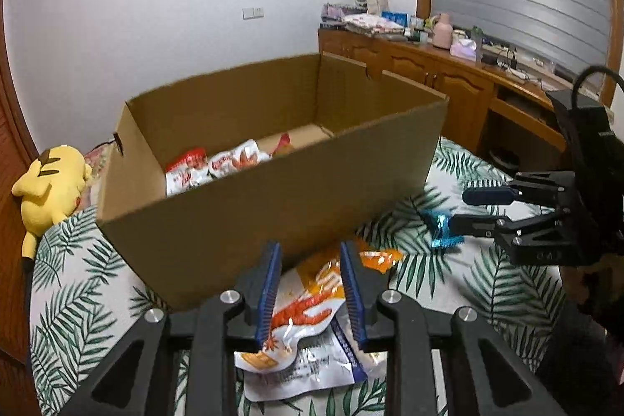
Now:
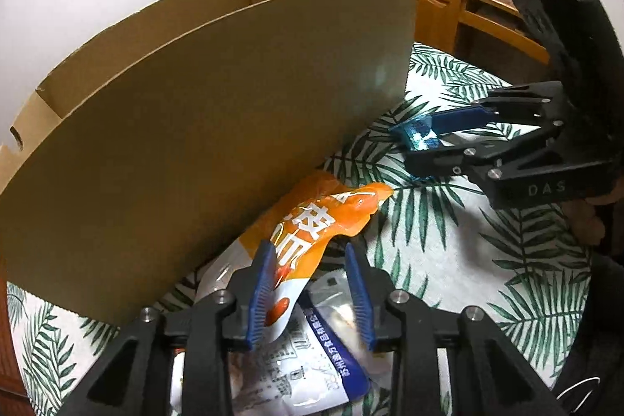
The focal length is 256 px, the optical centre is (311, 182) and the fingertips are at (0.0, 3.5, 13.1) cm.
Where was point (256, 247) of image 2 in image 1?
[306, 275]
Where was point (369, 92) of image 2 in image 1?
[398, 182]
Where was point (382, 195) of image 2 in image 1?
[396, 257]
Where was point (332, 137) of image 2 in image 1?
[365, 209]
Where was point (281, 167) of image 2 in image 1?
[324, 223]
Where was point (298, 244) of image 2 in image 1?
[336, 277]
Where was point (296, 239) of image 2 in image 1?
[337, 275]
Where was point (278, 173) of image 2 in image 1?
[322, 228]
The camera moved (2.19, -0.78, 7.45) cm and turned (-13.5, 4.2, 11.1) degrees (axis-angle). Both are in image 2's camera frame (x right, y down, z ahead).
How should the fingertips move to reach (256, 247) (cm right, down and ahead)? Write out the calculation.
In image 1: (306, 275)
Lens distortion: too large to triangulate
Depth ≈ 13.7 cm
Right of the camera = (x − centre x) × depth / focal length = (256 − 311) × 13.7 / 256 = -2.9 cm
Down from the camera = (y − centre y) × depth / focal length = (247 − 182) × 13.7 / 256 = 3.5 cm
From the fingertips = (right, down, depth) − fingertips = (-2.9, 3.5, 13.7) − (0.0, 3.5, 13.1) = (-2.9, 0.0, 0.6) cm
Between the fingers? maybe
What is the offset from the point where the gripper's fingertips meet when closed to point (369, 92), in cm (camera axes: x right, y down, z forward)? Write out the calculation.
In image 1: (398, 182)
Lens distortion: too large to triangulate
Depth ≈ 17.2 cm
Right of the camera ≈ 4.2 cm
Down from the camera ≈ -6.5 cm
From the fingertips = (right, down, depth) − fingertips = (4.2, -6.5, 17.2) − (0.0, 3.5, 13.1) = (4.2, -10.0, 4.1) cm
Between the fingers? no
